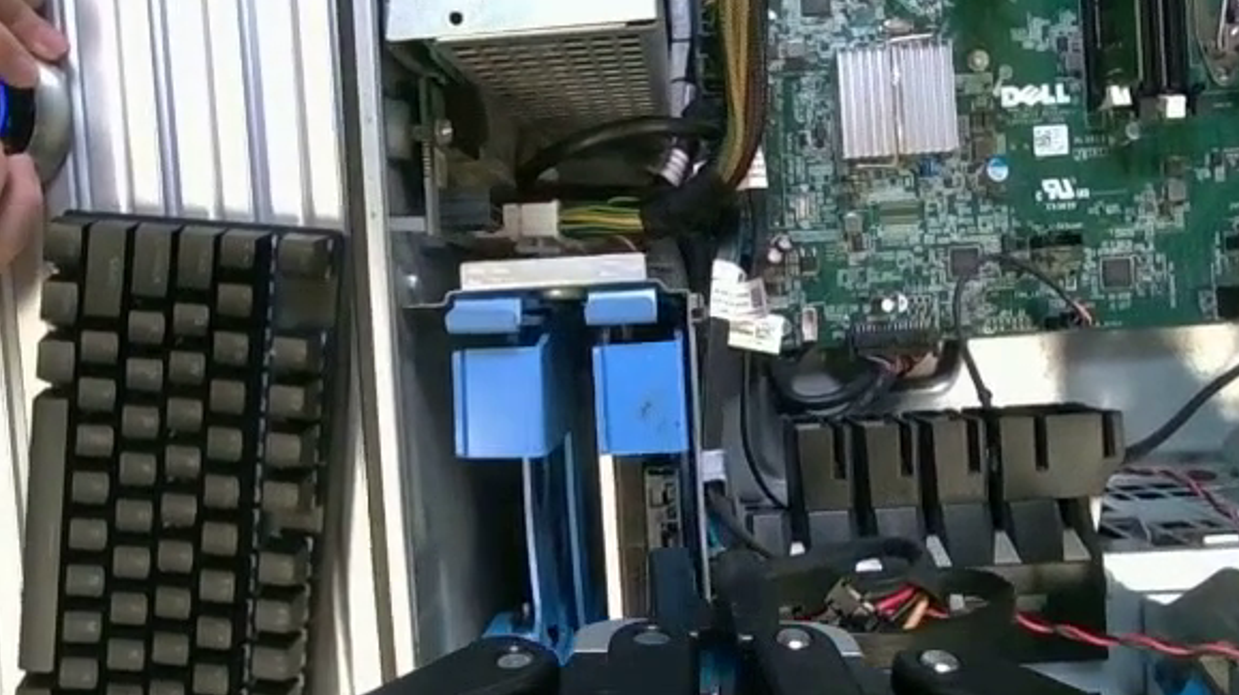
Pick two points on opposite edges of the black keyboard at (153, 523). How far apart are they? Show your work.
Actual size ≈ 11.9 cm
Edges: (29, 516), (319, 534)
Size in pixels = sqrt((319 - 29)^2 + (534 - 516)^2) = 291 px
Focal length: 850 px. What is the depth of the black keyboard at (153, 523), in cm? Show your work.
Depth = focal length * actual size / size in pixels = 850 * 11.9 / 291 = 34.8 cm
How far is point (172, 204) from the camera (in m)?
0.373
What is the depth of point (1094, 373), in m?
0.340
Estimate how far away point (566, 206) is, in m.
0.263
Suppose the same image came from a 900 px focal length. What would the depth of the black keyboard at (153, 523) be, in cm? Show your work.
Depth = focal length * actual size / size in pixels = 900 * 11.9 / 291 = 36.8 cm
